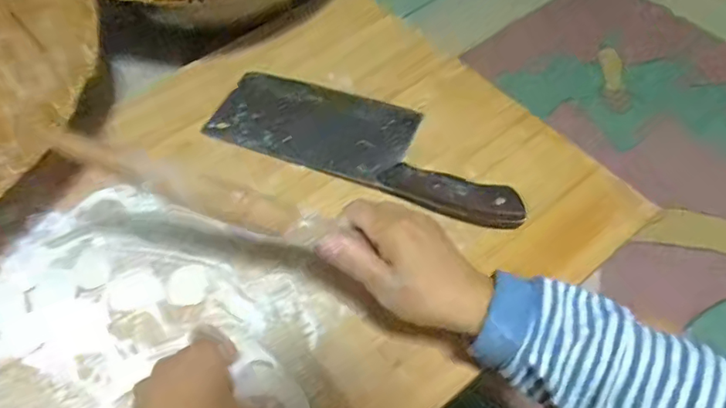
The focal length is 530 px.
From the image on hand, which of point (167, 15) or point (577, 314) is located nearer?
point (577, 314)

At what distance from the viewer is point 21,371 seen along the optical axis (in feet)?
1.354

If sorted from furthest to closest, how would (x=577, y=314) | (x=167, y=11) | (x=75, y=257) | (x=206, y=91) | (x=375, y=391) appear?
(x=206, y=91) > (x=167, y=11) > (x=75, y=257) > (x=375, y=391) > (x=577, y=314)

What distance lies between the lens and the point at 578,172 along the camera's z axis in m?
0.458

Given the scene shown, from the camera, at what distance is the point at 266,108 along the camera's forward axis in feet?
1.794

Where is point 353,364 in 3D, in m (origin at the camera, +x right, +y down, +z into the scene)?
(-0.008, 0.125, 0.414)

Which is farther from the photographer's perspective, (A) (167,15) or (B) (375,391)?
(A) (167,15)

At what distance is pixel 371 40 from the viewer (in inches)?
21.89

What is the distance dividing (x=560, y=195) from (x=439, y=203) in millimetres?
108

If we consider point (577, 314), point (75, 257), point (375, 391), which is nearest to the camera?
point (577, 314)

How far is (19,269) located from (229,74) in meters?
0.287

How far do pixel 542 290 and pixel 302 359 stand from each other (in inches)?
7.47

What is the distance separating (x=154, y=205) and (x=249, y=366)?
0.179 meters

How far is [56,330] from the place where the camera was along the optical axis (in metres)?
0.429

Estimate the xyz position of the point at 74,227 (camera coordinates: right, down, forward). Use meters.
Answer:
(-0.263, 0.022, 0.483)

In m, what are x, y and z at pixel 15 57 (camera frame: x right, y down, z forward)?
(-0.321, -0.135, 0.489)

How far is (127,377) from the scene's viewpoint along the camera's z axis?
40.8cm

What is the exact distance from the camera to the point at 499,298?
35.3 cm

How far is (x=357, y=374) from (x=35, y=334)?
10.37 inches

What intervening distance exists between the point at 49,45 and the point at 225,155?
0.189m

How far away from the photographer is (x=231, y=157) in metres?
0.517

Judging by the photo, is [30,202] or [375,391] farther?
[30,202]

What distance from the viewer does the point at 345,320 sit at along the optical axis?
42.3cm
